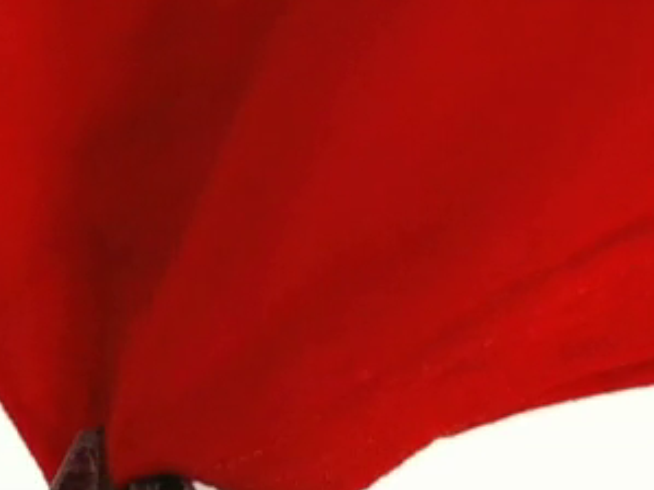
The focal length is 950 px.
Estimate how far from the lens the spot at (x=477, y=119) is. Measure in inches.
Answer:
~5.2 inches
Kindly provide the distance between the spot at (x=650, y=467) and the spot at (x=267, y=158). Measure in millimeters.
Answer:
~86 millimeters
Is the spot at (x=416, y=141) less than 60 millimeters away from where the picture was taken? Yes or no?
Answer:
no
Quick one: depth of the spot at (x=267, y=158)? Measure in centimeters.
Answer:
~12.9 centimeters
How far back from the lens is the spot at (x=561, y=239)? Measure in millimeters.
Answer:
~142 millimeters
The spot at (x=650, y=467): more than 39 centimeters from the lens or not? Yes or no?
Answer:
no
